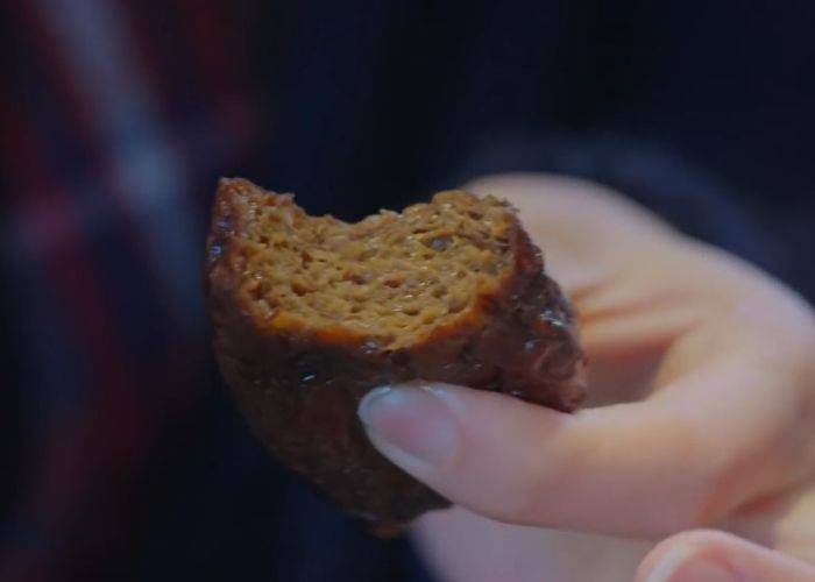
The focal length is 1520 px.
Would you mind estimating how wide the bitten food piece at x=377, y=326 is in centimeters? Reply in plain English.
About 4.3 centimetres across.
What depth does the camera see the bitten food piece at x=377, y=326 at in centimeters? Reply in plain English.
Around 17.9 centimetres.
